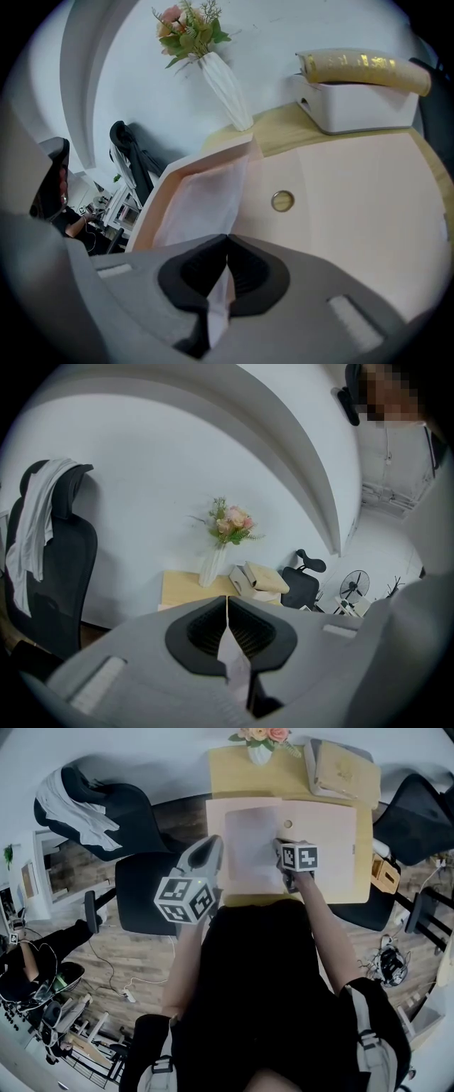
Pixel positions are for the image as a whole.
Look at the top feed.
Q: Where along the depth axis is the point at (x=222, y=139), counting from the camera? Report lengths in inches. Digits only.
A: 13.4
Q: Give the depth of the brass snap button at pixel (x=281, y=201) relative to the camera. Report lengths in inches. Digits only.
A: 5.1
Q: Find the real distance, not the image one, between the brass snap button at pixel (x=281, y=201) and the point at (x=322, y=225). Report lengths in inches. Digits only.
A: 2.2
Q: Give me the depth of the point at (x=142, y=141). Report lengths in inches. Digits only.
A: 20.9
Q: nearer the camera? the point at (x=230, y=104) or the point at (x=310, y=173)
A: point at (x=310, y=173)
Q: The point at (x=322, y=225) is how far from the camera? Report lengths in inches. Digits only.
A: 3.5
